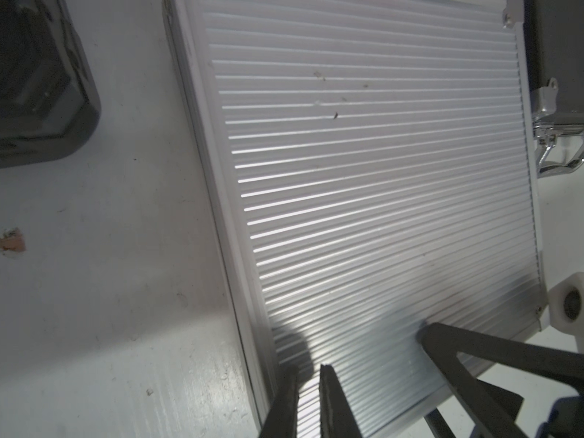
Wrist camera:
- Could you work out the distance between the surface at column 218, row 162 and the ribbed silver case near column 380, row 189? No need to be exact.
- roughly 74 millimetres
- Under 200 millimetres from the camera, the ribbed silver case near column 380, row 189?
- yep
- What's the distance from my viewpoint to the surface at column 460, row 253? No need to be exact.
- Depth: 136 millimetres.
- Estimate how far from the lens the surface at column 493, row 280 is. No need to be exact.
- Its depth is about 144 millimetres.
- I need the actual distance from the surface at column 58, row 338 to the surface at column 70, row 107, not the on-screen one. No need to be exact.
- ~107 millimetres
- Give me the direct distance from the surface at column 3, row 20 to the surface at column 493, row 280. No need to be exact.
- Roughly 232 millimetres in a straight line.
